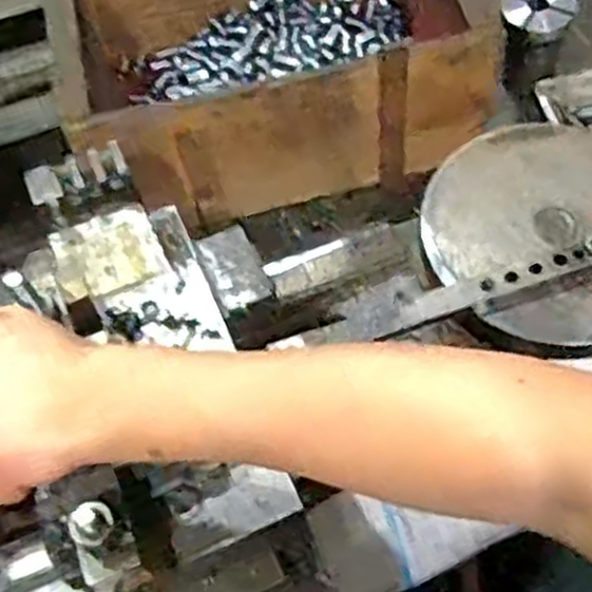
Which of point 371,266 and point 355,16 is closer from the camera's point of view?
point 371,266

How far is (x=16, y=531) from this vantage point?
54.3 cm

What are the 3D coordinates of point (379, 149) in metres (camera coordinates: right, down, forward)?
(0.075, -0.132, 0.742)

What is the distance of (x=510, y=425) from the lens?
0.971 feet

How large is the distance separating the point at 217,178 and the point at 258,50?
0.17m

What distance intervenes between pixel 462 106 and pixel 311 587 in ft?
1.41

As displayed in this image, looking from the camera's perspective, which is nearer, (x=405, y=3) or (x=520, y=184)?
(x=520, y=184)

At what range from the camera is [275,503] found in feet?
1.45

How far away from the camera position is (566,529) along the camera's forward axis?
295mm

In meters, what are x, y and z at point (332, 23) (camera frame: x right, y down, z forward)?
(0.038, -0.278, 0.846)

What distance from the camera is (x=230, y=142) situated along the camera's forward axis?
700mm

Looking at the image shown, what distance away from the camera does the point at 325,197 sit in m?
0.78

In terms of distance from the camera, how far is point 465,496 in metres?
0.31

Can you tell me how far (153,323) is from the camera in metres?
0.51

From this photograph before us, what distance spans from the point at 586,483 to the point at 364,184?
20.68 inches

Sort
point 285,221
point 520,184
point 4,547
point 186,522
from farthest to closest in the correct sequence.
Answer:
point 285,221, point 520,184, point 4,547, point 186,522

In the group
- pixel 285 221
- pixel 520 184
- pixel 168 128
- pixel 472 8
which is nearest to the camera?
pixel 520 184

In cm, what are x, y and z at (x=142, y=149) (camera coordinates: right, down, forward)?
(-12.3, -11.9, 68.6)

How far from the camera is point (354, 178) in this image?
0.76 m

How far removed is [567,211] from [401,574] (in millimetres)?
296

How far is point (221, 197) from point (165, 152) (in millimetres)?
74

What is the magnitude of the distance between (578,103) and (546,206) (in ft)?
0.87

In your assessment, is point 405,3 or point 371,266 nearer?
point 371,266
